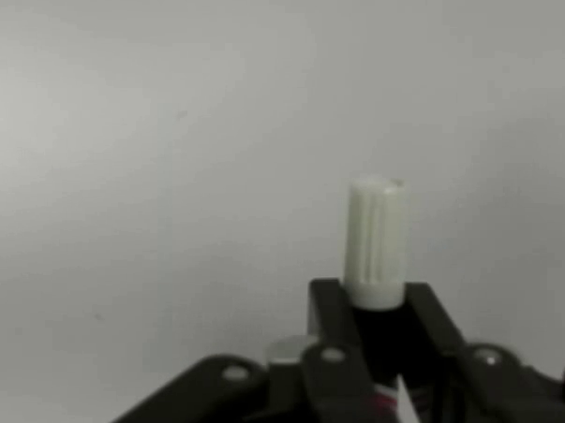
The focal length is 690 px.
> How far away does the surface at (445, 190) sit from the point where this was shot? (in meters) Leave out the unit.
0.224
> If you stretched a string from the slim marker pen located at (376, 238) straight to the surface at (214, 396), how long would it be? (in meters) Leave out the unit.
0.066
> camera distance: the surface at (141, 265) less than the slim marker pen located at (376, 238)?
nope
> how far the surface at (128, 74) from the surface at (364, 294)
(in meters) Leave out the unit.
0.109
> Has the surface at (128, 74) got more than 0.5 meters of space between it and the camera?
nope
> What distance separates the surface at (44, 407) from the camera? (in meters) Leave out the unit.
0.258
